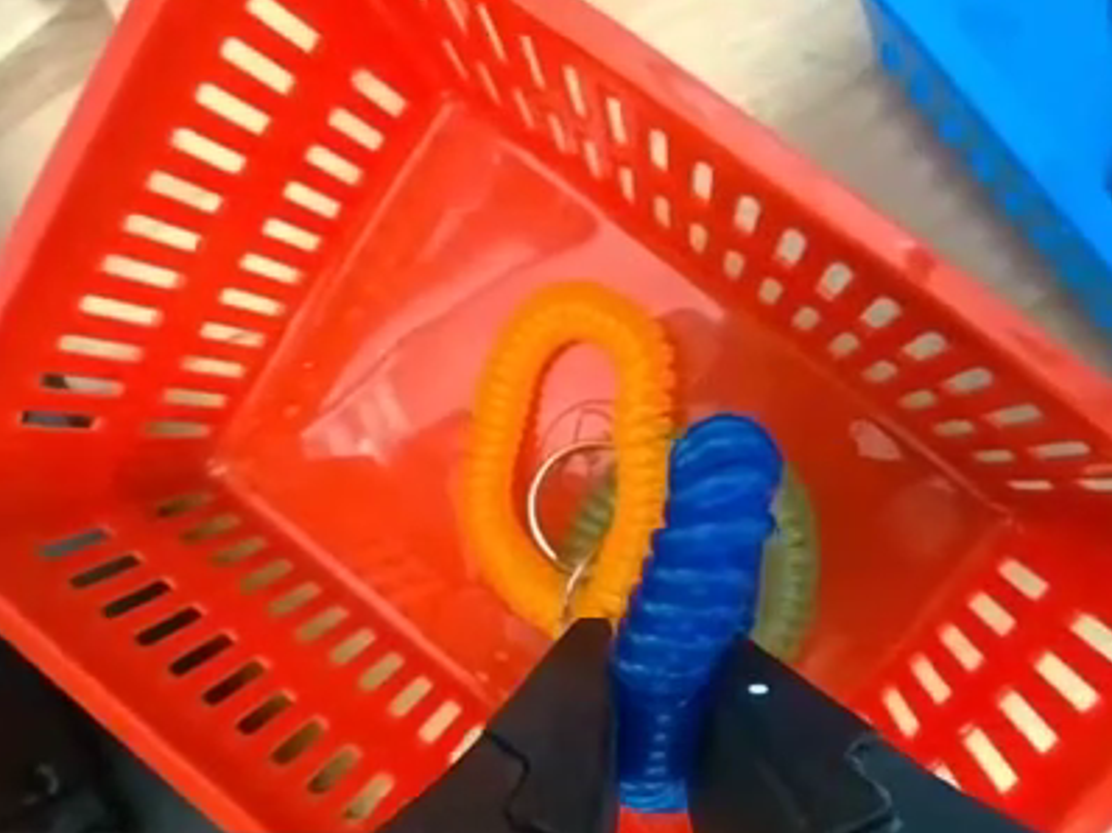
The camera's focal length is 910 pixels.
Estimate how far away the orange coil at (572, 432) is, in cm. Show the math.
Real size ≈ 5.8 cm
Endpoints: (539, 628), (598, 286)
Size in pixels = √((598 - 539)² + (628 - 286)²) = 347 px
Depth = focal length × real size / size in pixels = 910 × 5.8 / 347 = 15.2 cm
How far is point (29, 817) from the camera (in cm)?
14.4
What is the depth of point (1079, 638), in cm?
12.0
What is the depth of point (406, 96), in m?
0.154
